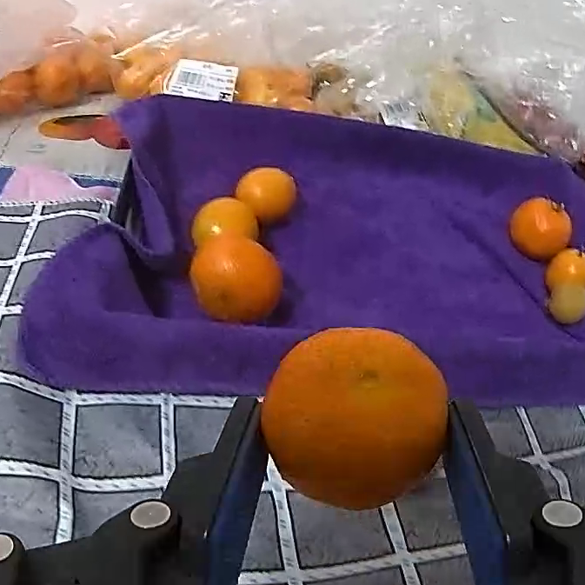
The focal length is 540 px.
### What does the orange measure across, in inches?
1.5 inches.

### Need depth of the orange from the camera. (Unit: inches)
4.0 inches.

